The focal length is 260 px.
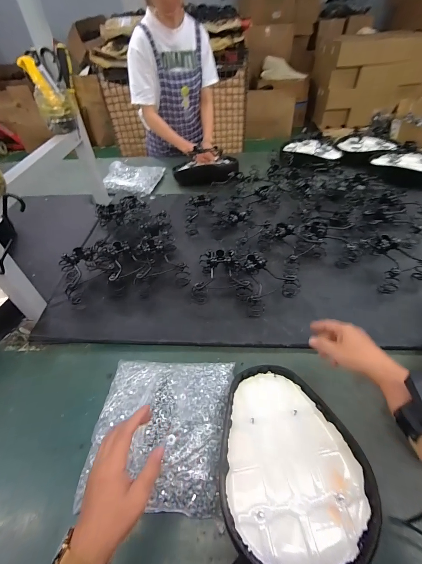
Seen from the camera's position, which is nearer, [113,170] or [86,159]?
[86,159]

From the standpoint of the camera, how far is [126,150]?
6.769 ft

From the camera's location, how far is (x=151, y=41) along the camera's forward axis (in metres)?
1.019

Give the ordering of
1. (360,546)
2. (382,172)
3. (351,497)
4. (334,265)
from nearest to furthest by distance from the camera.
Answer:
(360,546), (351,497), (334,265), (382,172)

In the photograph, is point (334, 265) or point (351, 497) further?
point (334, 265)

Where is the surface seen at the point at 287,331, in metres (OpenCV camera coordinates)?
(0.179, 0.117, 0.623)

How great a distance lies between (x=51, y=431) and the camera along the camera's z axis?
1.672 feet

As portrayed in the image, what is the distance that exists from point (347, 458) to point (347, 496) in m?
0.048

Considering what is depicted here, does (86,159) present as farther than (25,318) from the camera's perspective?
Yes

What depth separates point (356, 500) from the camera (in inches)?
15.01

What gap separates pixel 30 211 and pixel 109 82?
1.361 meters

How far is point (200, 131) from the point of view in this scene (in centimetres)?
133.7

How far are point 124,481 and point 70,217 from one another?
3.302 feet

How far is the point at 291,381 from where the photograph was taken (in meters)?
0.494

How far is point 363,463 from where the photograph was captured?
0.390 m

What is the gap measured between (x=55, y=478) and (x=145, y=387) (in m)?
0.202

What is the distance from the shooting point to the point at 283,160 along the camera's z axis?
3.894 ft

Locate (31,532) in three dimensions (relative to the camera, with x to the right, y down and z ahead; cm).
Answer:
(-28.1, 39.1, 41.5)

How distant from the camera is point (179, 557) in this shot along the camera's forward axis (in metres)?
0.392

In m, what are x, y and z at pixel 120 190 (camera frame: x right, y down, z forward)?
(-0.369, -0.372, 1.075)

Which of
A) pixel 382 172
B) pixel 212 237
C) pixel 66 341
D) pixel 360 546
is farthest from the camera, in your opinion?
pixel 382 172

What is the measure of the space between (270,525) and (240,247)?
0.605 m

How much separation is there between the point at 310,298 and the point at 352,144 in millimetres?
915
